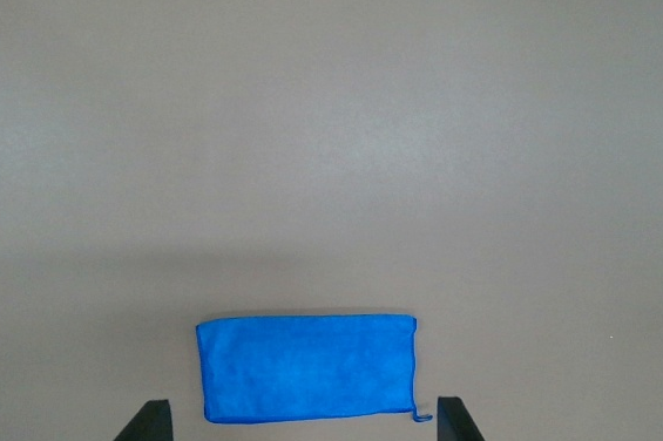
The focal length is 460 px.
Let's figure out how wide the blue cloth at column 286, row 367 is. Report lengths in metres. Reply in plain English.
The blue cloth at column 286, row 367 is approximately 0.145 metres in width.
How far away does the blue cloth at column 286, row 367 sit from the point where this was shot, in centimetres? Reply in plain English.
From the viewpoint of this photo, the blue cloth at column 286, row 367 is 63.1 centimetres away.
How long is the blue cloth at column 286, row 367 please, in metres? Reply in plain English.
Taking its longest dimension, the blue cloth at column 286, row 367 measures about 0.294 metres.
